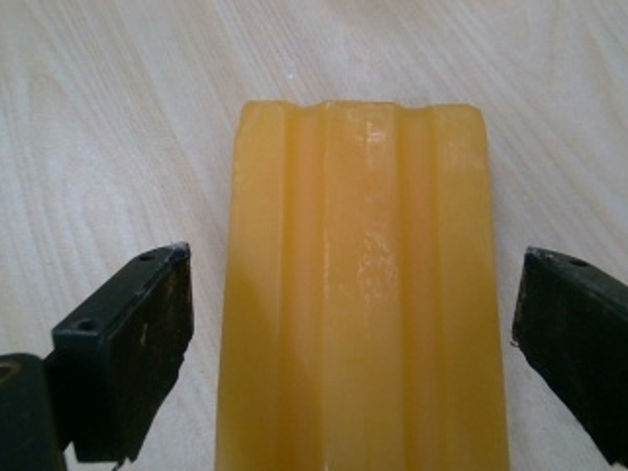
what is the distance from camera to the spot at (623, 187) minus the distance to the spot at (263, 428)
(Unit: mm) Return JSON.
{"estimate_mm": 43}
what is distance of the block at (364, 295) to the camera
(Unit: mm) Return JSON.
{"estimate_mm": 111}
Can you see whether the spot at (462, 28) or the spot at (97, 407) is farther from the camera? Return JSON.
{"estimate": "spot at (462, 28)"}
quick q: the spot at (83, 218) under 100 millimetres from the cam? Return JSON.
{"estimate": false}
depth of the spot at (238, 452)
(Unit: mm) Return JSON.
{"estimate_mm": 103}
For this image, determine the depth of the spot at (436, 44). (Unit: mm) Return JSON.
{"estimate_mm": 159}
